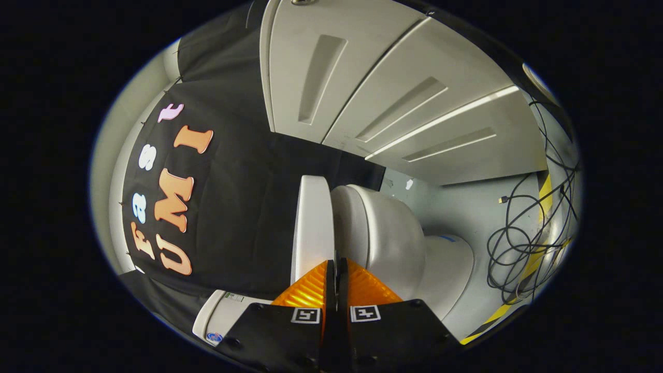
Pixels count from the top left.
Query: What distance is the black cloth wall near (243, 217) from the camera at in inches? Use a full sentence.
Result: The black cloth wall near (243, 217) is at a depth of 35.0 inches.
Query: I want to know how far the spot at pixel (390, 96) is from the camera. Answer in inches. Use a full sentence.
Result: From the viewpoint of this photo, the spot at pixel (390, 96) is 7.1 inches away.
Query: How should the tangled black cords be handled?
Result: Lift them gently and untangle them without yanking, so they don't get damaged.
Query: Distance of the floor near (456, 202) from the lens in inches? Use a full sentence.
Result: The distance between the camera and the floor near (456, 202) comes out to 18.0 inches.
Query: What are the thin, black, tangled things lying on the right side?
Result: Cables
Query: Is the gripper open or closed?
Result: The gripper looks closed, with its fingertips together.
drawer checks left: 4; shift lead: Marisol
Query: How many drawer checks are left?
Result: 4 drawer checks
